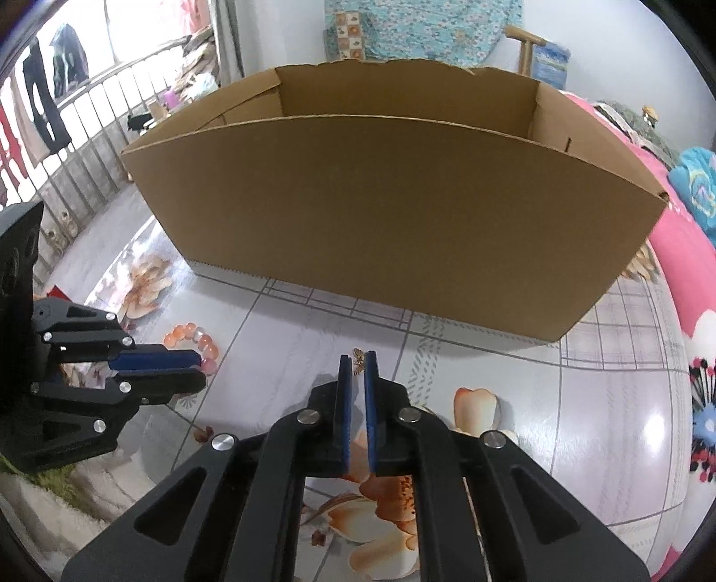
The distance from the camera to the spot at pixel (x=434, y=86) exceeds that to the spot at pixel (x=344, y=325) by 4.5 cm.
The distance from the camera to the spot at pixel (x=210, y=169) comes out to 11.1 cm.
The distance from the camera to the spot at pixel (x=475, y=448) comes out to 6.6 cm.
The straight-line distance between the spot at pixel (x=210, y=169) and the spot at pixel (x=232, y=213) is 3.1 cm.
From the lens, the spot at pixel (x=416, y=372) is about 14.3 cm away.
The spot at pixel (x=232, y=213) is at a depth of 13.7 cm.
The Euclidean distance from the spot at pixel (x=344, y=325) to the spot at pixel (x=475, y=448) measures 10.9 cm.
